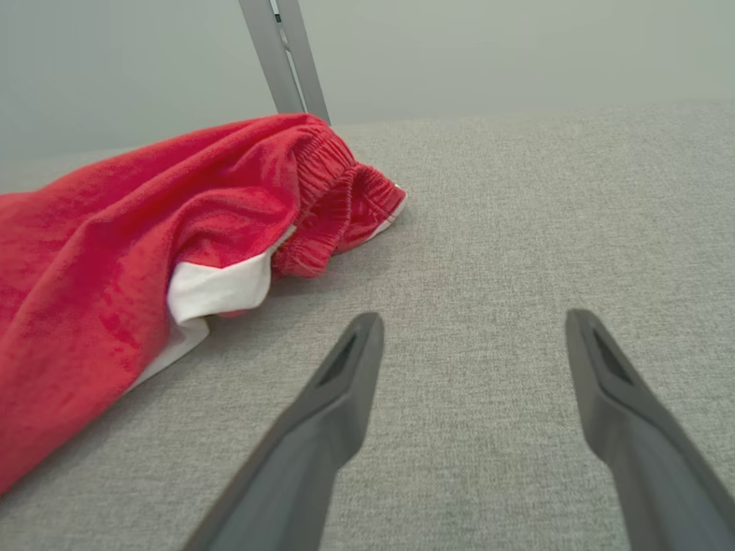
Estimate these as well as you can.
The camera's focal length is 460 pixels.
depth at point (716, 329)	6.6 inches
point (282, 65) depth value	27.2 inches
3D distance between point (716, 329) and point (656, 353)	1.3 inches
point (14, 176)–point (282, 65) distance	14.6 inches
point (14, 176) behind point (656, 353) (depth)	11.0 inches
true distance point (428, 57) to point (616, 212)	19.4 inches
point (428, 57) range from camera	25.4 inches
